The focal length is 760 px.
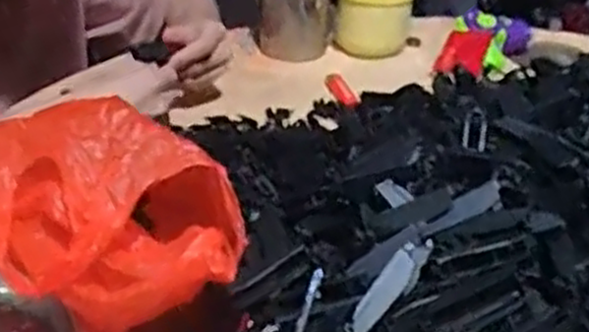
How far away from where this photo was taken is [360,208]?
0.602 m

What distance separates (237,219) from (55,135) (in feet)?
0.457

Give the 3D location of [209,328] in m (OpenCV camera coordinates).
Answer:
(-0.060, 0.114, 0.524)

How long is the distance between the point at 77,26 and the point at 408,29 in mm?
455

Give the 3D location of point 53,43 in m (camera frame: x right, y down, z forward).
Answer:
(-0.313, -0.157, 0.989)

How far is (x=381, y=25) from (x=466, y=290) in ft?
2.011

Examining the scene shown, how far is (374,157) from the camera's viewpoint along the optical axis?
26.13 inches

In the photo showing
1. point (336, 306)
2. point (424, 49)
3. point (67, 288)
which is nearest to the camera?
point (67, 288)

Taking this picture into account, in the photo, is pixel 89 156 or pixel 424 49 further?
pixel 424 49

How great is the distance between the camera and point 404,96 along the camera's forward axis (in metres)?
0.807

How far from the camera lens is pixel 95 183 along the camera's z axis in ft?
1.606

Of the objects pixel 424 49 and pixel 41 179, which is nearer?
pixel 41 179

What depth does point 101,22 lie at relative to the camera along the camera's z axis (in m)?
1.041

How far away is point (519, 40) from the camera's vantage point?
107.1cm

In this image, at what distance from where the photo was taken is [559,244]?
543 mm

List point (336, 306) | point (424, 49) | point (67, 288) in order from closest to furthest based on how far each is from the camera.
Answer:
point (67, 288) < point (336, 306) < point (424, 49)

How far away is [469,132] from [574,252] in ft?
0.696

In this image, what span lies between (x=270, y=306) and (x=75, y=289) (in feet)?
0.434

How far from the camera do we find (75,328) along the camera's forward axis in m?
0.492

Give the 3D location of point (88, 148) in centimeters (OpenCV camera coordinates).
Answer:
(-13.8, -1.1, 50.7)

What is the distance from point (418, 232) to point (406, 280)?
4.4cm

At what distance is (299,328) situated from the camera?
0.483m

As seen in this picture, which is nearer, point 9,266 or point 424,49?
point 9,266
